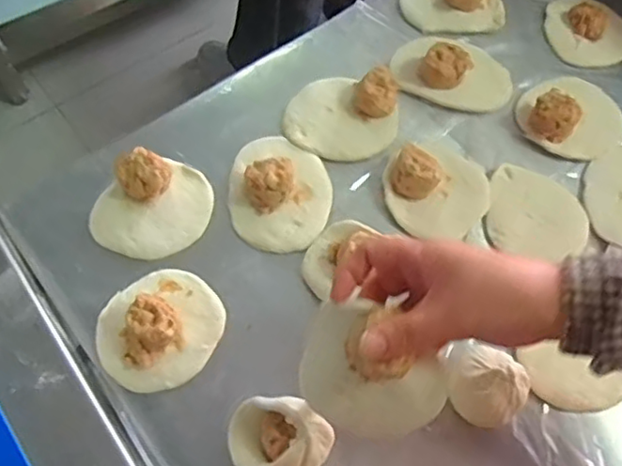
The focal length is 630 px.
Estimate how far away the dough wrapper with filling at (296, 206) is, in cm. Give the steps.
Opposite edges: (279, 136), (279, 254)
Physical span ≈ 9.8 cm
Apparent span = 254 - 136 = 118 px
Depth = focal length × physical span / apparent span = 630 × 9.8 / 118 = 52.3 cm
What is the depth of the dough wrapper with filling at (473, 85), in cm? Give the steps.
Opposite edges: (390, 59), (513, 89)
Physical span ≈ 11.8 cm
Apparent span = √((513 - 390)² + (89 - 59)²) = 127 px
Depth = focal length × physical span / apparent span = 630 × 11.8 / 127 = 58.5 cm
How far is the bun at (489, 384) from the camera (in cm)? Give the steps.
Opposite edges: (489, 345), (489, 428)
Physical span ≈ 5.9 cm
Apparent span = 428 - 345 = 83 px
Depth = focal length × physical span / apparent span = 630 × 5.9 / 83 = 44.8 cm
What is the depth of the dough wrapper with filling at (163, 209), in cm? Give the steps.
Opposite edges: (104, 188), (204, 231)
Physical span ≈ 8.8 cm
Apparent span = √((204 - 104)² + (231 - 188)²) = 109 px
Depth = focal length × physical span / apparent span = 630 × 8.8 / 109 = 50.9 cm
